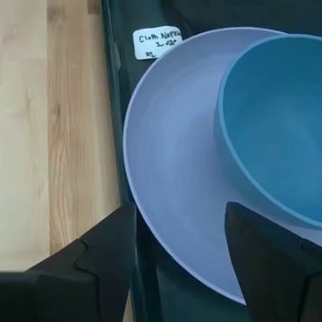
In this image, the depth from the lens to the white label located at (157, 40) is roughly 12.0 inches.
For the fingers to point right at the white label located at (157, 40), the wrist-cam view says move up.
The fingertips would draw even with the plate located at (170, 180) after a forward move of 5.0 inches.
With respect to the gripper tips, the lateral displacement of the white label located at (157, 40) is 0.3 inches left.
